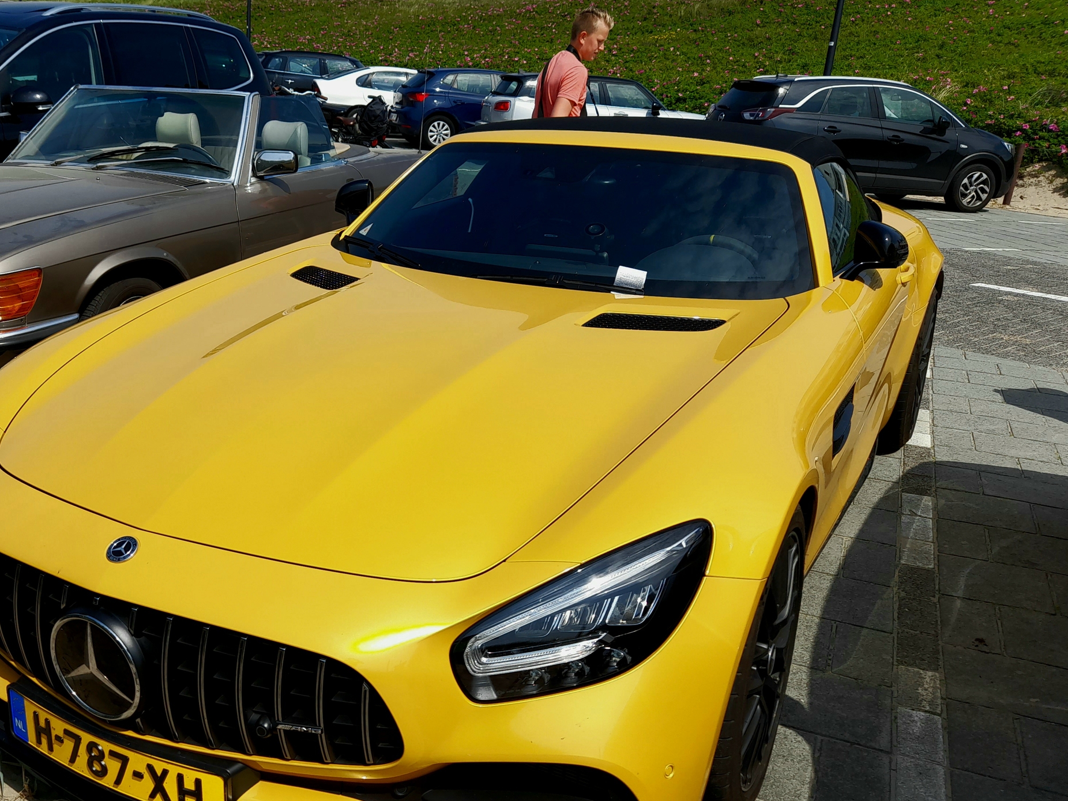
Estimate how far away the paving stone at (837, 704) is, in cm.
300.8
